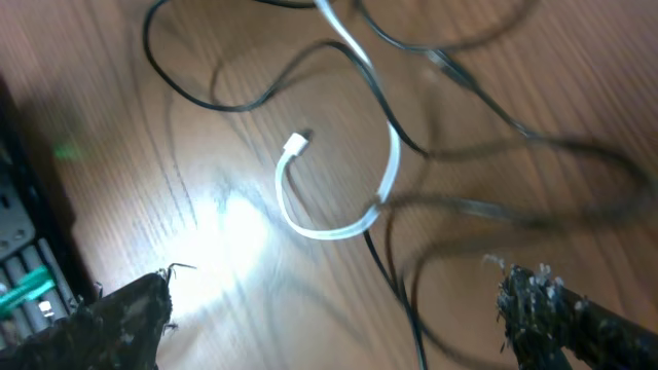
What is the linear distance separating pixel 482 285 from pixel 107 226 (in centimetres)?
34.0

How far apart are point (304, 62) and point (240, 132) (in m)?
0.09

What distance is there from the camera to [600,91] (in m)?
0.27

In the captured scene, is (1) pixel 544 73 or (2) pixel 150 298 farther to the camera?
(1) pixel 544 73

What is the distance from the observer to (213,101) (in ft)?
1.01

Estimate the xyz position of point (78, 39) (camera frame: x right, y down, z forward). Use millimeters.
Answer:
(-249, -145, 332)

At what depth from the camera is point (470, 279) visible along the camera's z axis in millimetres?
269

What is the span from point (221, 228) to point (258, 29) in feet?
0.61

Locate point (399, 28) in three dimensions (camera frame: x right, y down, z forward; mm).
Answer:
(64, -136, 291)

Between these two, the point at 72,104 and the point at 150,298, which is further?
the point at 72,104

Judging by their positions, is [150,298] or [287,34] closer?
[150,298]

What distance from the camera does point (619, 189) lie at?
25.9 centimetres

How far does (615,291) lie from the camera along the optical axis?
255 mm

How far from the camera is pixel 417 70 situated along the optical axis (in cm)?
28.6

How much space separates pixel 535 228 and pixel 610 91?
0.12m

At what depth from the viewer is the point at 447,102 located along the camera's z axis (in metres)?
0.28

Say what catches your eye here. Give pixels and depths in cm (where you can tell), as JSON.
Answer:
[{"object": "white curl", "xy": [327, 234], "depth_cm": 28.7}, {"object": "small plug", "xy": [299, 145], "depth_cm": 29.5}, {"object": "black cable", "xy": [224, 108]}]

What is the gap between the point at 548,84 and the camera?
0.27 meters
